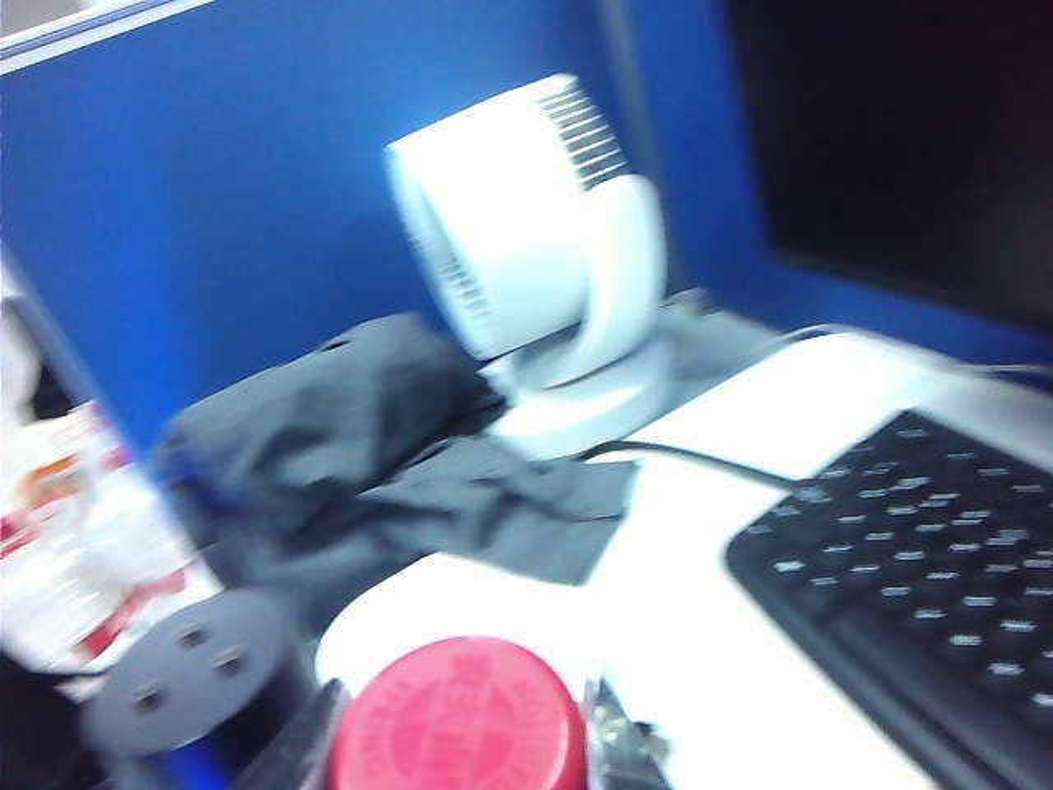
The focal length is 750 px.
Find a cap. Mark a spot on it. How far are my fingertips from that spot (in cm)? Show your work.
Where the fingertips would meet: pixel (466, 684), depth ≈ 9.6 cm
Cap: pixel (469, 711), depth ≈ 8.8 cm
Ahead = object depth - fingertip depth = 8.8 - 9.6 = -0.8 cm
Right of the fingertips ≈ 0.1 cm
Down from the fingertips ≈ 0.0 cm
Straight-line distance = √(ahead² + right² + down²) = √((-0.8)² + 0.1² + 0.0²) = 0.8 cm
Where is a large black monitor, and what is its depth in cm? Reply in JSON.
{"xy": [900, 114], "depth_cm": 30.7}
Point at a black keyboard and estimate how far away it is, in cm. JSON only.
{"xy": [905, 563], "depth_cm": 35.8}
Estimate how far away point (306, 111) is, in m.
0.584
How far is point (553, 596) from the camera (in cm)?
45.3
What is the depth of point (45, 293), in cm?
56.2
